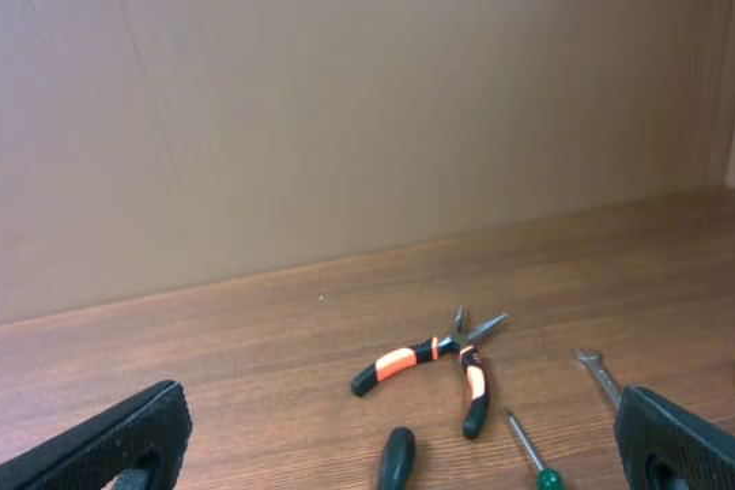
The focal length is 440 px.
If the gripper moves 12 cm in the direction it points, is it still short of the small wrench, or not? Yes or no?
Answer:
Yes
Is the orange-and-black tool handle at (470, 361) less than 12 cm from where the fingers end? Yes or no?
Answer:
No
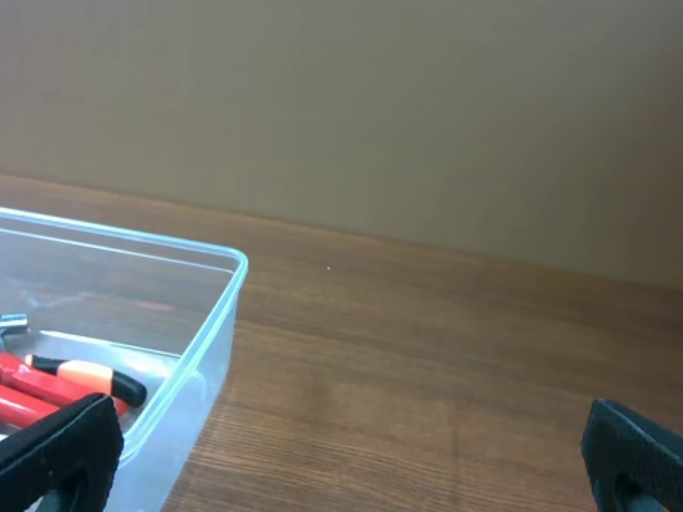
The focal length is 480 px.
If the gripper moves 8.3 cm in the direction it points, is it still short of the orange-and-black tool handle at (81, 372), or not? Yes or no?
Answer:
Yes
Is the container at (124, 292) less than 10 cm from where the fingers end? Yes or no?
Answer:
No
